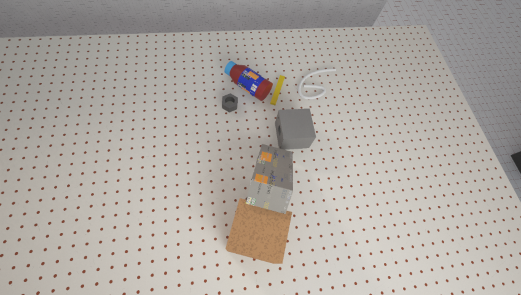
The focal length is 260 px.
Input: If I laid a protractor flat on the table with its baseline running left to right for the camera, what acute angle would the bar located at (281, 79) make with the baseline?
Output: 73 degrees
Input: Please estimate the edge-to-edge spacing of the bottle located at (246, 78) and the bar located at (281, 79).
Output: 0.008 meters
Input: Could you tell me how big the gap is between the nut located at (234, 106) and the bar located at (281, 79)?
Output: 0.070 meters
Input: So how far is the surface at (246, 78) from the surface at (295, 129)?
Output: 0.153 meters
